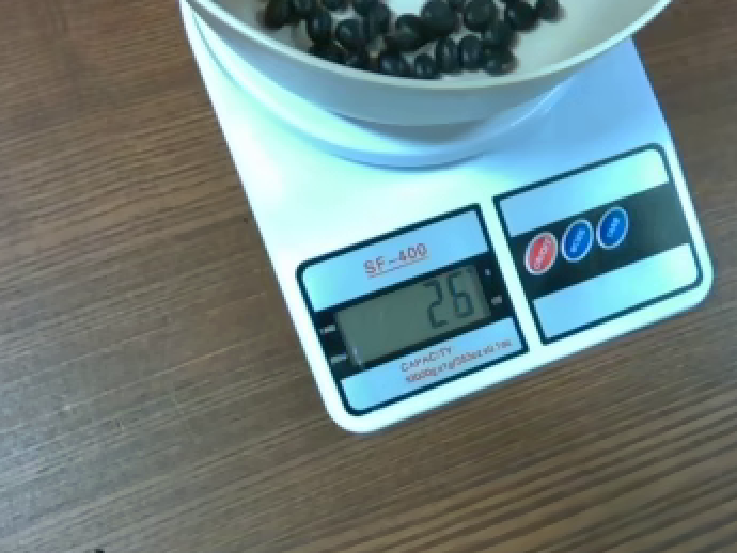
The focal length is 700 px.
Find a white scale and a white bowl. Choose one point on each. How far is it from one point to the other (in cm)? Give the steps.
White scale: at (475, 265), depth ≈ 24.3 cm
White bowl: at (599, 3), depth ≈ 21.9 cm
Offset across the image ≈ 8.9 cm
Depth offset = 24.3 − 21.9 = 2.4 cm
Straight-line distance = √(offset across the image² + depth offset²) = √(8.9² + 2.4²) = 9.2 cm
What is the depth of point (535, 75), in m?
0.164
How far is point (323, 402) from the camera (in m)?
0.252
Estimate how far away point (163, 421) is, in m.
0.244
